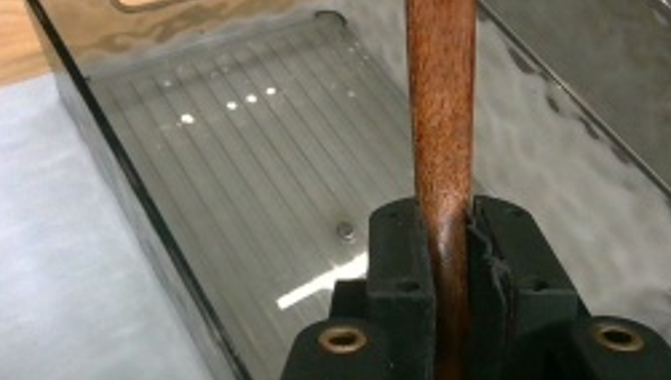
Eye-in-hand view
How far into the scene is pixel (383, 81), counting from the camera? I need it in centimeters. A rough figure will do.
Depth: 31 cm.

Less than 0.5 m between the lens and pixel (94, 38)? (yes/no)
yes

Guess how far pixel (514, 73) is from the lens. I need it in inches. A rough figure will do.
Maybe 9 in.

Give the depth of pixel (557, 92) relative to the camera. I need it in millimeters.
Somewhere near 216 mm.

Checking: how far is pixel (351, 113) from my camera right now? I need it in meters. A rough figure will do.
About 0.29 m from the camera.

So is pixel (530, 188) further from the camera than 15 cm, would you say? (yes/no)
yes

